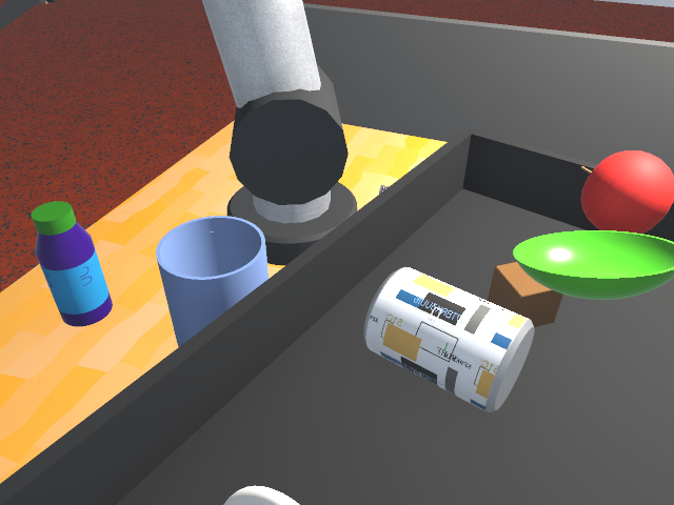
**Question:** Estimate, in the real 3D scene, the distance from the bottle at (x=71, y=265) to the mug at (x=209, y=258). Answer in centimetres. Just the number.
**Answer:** 11.0

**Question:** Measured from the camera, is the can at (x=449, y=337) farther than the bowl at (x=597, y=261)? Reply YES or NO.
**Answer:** NO.

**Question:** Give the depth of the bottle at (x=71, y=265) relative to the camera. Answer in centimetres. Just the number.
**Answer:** 45.8

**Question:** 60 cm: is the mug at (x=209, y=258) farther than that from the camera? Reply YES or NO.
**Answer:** NO.

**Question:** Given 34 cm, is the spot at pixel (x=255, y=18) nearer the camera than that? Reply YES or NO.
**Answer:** NO.

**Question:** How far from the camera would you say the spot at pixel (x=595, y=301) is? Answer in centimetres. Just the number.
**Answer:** 51.9

